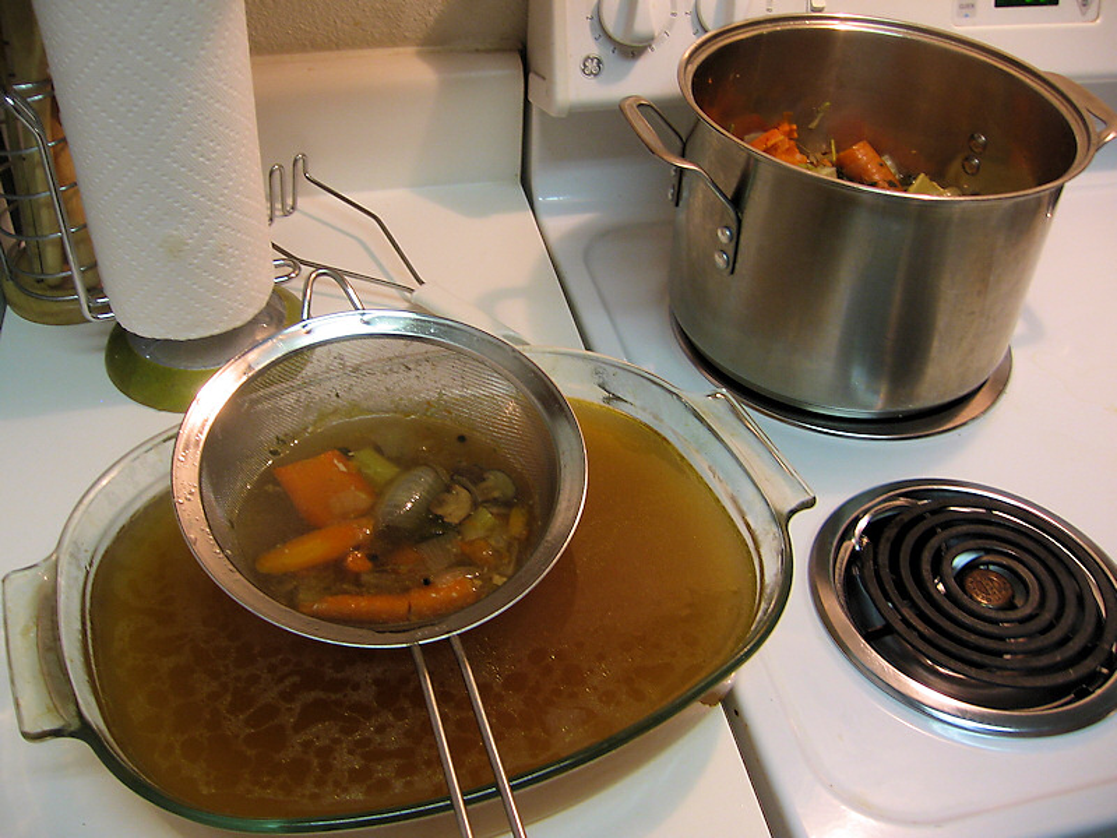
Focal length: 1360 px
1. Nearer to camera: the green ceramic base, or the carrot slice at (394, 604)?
the carrot slice
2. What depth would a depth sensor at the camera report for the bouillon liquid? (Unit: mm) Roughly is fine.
roughly 625mm
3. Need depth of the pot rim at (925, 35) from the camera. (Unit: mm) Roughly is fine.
roughly 847mm
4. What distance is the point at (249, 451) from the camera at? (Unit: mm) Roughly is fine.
roughly 731mm
